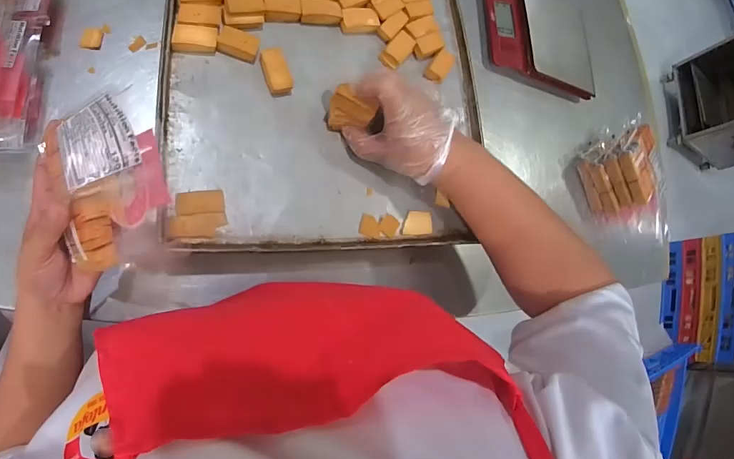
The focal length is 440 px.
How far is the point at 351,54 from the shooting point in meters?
0.417

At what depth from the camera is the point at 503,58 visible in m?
0.523

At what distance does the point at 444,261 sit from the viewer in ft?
1.597

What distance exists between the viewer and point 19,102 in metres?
0.276

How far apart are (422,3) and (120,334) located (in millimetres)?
428

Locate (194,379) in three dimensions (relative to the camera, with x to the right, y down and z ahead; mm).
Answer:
(-92, 87, 223)

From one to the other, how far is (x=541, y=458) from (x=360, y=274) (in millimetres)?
280

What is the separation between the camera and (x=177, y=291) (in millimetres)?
365

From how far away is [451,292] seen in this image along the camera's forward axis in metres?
0.486

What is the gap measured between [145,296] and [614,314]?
40.2 cm

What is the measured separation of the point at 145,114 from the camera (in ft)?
1.234

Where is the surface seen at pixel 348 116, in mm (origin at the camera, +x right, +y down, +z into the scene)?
(-15, -97, 372)

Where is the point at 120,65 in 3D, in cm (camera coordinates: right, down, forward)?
(-23.8, -15.8, 35.7)

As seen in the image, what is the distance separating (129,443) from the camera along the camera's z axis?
0.186m

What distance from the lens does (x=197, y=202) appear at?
0.334m
